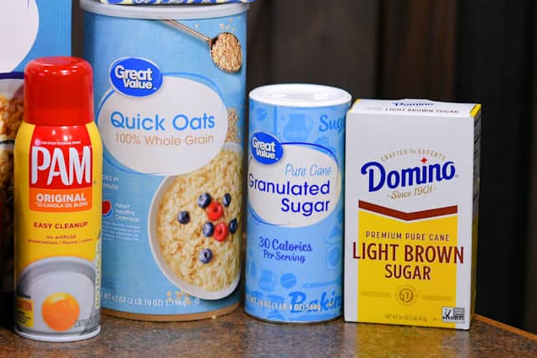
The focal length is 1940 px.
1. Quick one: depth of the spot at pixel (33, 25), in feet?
4.8 ft
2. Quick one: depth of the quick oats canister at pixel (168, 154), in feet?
4.7 ft
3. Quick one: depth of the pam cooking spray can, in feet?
4.6 ft
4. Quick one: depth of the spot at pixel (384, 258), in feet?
4.7 ft
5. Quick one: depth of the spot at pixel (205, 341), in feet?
4.7 ft
